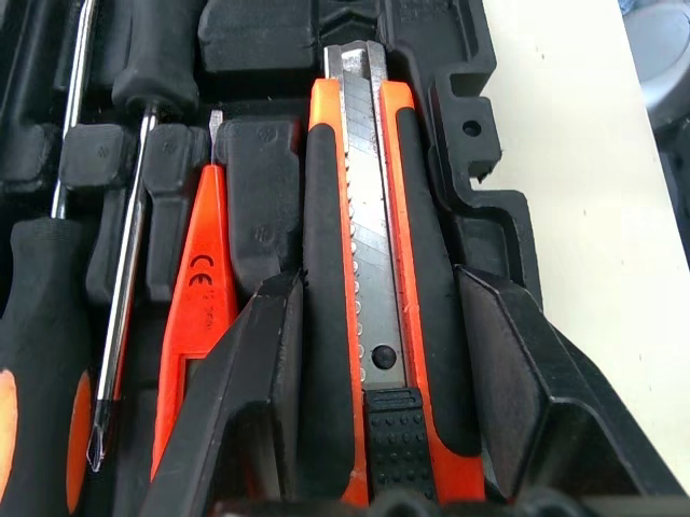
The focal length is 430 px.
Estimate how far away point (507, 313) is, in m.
0.070
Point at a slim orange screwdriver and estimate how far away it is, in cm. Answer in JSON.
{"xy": [205, 301], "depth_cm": 9.8}
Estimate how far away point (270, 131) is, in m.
0.114
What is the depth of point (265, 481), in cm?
6.3
